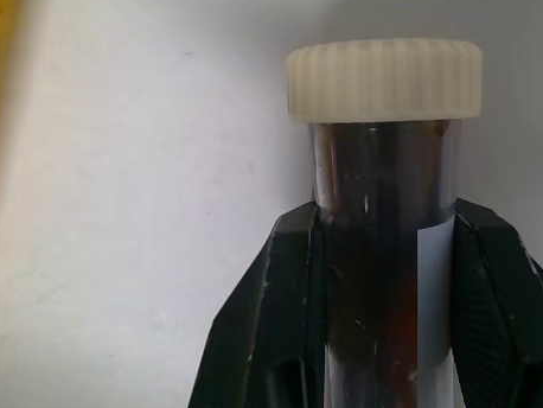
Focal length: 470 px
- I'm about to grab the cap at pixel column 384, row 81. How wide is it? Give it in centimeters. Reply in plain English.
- The width of the cap at pixel column 384, row 81 is 1.2 centimeters.
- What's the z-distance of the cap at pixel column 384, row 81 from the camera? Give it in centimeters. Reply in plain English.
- The z-distance from the camera to the cap at pixel column 384, row 81 is 7.0 centimeters.
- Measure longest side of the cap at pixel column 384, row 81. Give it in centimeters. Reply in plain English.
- The actual length of the cap at pixel column 384, row 81 is close to 3.4 centimeters.
